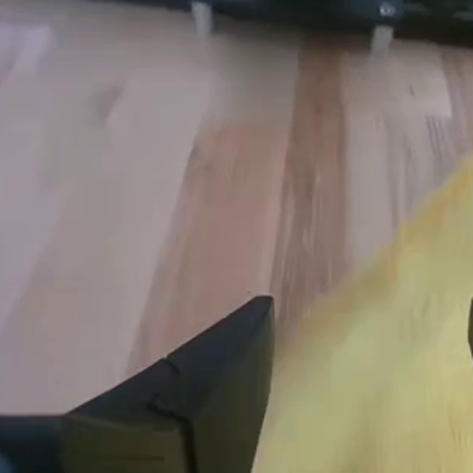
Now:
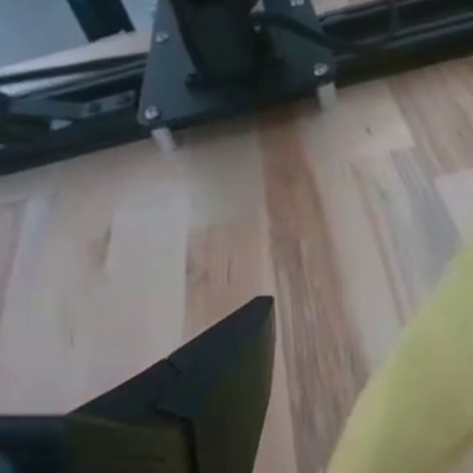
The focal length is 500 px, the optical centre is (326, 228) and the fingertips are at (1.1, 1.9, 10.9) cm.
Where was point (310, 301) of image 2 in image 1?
[311, 230]
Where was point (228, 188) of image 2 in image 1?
[254, 93]
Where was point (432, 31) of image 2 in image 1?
out of view
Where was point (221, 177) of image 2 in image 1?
[250, 80]
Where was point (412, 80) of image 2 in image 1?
[465, 58]
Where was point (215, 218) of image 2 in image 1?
[233, 118]
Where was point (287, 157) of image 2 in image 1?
[323, 86]
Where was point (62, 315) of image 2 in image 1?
[44, 155]
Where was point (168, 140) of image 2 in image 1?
[206, 21]
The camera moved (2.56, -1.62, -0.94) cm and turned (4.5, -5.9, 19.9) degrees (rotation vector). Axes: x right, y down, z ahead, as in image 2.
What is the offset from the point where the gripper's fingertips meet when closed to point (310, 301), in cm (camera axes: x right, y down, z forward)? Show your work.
Same point in image 1: (311, 230)
Lens distortion: small
Without the rotation = (311, 230) rotated by (-4.5, 5.9, -19.9) degrees = (370, 265)
Disparity in x = 370 - 310 = 60 px
Pixels from centre = 370 - 326 = 44 px
Depth = (focal length × move right - pixels from centre × move ahead) / disparity = (500 × 2.56 - 44 × (-0.94)) / 60 = (1280 - (-41.36)) / 60 = 1321.36 / 60 = 22.0 cm
Right of the camera = (x - centre x) × depth / focal length = (310 - 326) × 22.0 / 500 = -0.7 cm
Down from the camera = (y - centre y) × depth / focal length = (301 - 228) × 22.0 / 500 = 3.2 cm
Offset = (right, down, depth) - fingertips = (-0.7, 3.2, 22.0) - (1.1, 1.9, 10.9) = (-1.8, 1.3, 11.1) cm
Would closing now pinch that exact spot? no
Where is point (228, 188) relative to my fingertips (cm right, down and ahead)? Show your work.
Same point in image 1: (254, 93)
Lens distortion: small
Without the rotation = (254, 93) rotated by (-4.5, 5.9, -19.9) degrees = (272, 158)
Disparity in x = 272 - 228 = 44 px
Pixels from centre = 272 - 326 = -54 px
Depth = (focal length × move right - pixels from centre × move ahead) / disparity = (500 × 2.56 - (-54) × (-0.94)) / 44 = (1280 - 50.76) / 44 = 1229.24 / 44 = 27.9 cm
Right of the camera = (x - centre x) × depth / focal length = (228 - 326) × 27.9 / 500 = -5.5 cm
Down from the camera = (y - centre y) × depth / focal length = (188 - 228) × 27.9 / 500 = -2.2 cm
Offset = (right, down, depth) - fingertips = (-5.5, -2.2, 27.9) - (1.1, 1.9, 10.9) = (-6.6, -4.1, 17.0) cm
Would closing now pinch that exact spot? no
